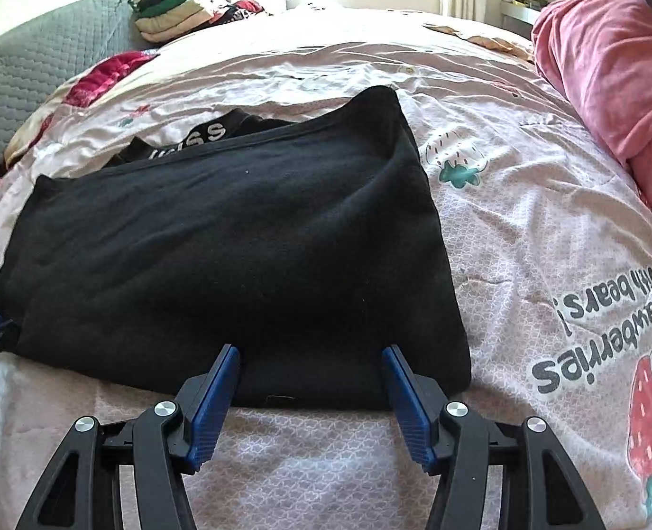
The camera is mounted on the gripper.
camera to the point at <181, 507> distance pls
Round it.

4 centimetres.

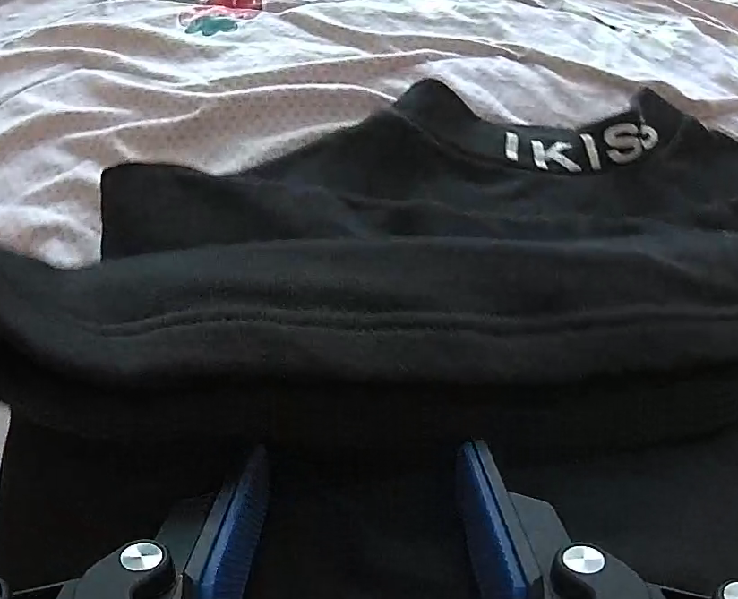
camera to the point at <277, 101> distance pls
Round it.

25 centimetres.

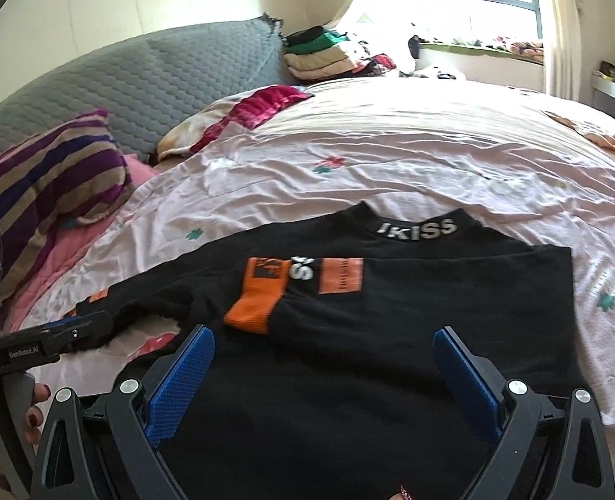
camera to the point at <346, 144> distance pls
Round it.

55 centimetres.

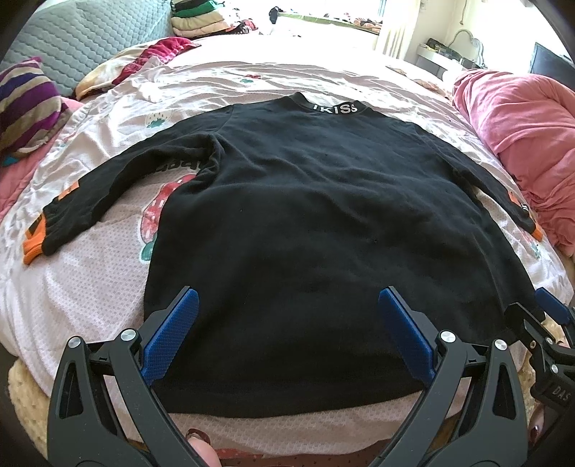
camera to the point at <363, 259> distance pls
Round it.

18 centimetres.

